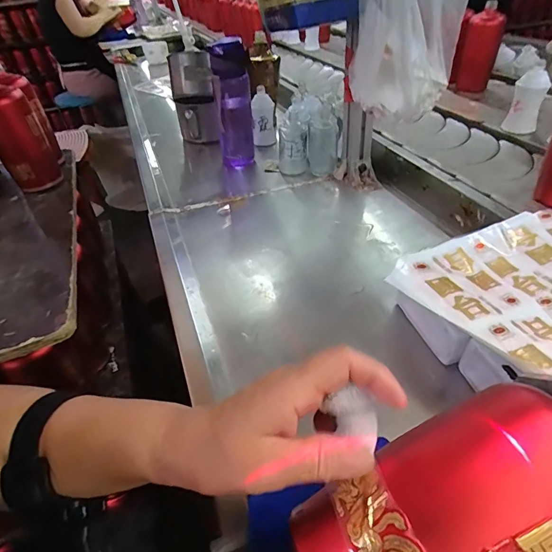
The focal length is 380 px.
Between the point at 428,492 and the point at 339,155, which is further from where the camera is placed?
the point at 339,155

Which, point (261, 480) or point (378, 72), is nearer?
point (261, 480)

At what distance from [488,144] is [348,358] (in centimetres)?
69.8

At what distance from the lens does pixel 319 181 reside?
0.733 metres

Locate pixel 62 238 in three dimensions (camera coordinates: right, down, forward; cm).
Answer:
(-31.5, -5.6, 55.8)

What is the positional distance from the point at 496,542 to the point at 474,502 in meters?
0.018

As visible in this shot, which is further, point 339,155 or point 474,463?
point 339,155

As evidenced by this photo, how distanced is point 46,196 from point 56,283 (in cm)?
27.5

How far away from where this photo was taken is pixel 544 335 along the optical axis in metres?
0.344

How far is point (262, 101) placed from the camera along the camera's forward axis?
80.7 cm

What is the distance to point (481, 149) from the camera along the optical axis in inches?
28.36

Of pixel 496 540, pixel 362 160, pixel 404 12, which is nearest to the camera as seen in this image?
pixel 496 540

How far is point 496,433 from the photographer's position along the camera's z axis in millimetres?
210

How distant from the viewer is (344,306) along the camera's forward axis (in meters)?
0.485

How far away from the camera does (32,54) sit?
188.8 cm

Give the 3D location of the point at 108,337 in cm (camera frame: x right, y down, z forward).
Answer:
(-29.0, 10.7, 65.6)

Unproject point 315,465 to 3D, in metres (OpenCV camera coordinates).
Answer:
(0.020, 0.099, 0.197)

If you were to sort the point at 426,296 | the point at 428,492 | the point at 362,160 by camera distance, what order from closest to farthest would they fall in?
the point at 428,492 → the point at 426,296 → the point at 362,160

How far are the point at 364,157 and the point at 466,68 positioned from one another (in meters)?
0.502

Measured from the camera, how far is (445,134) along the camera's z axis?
781 mm

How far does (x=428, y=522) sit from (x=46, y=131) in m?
0.816

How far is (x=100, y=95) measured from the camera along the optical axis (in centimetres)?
205.7
